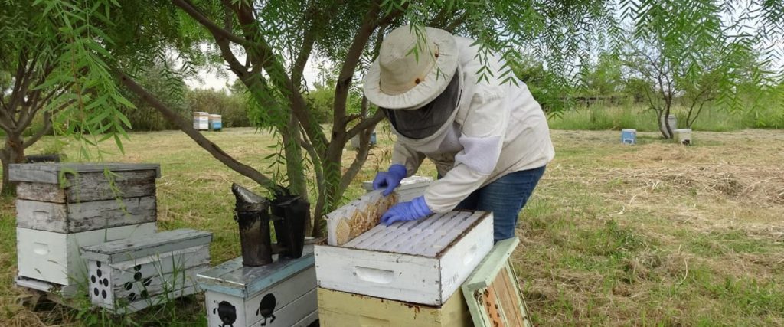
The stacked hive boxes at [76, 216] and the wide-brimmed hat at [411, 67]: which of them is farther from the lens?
the stacked hive boxes
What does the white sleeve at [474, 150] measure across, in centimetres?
15 cm
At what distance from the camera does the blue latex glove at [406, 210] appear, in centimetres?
213 cm
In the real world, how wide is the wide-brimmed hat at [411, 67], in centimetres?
35 cm
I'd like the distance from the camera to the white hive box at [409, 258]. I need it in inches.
67 in
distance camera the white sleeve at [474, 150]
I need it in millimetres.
2070 mm
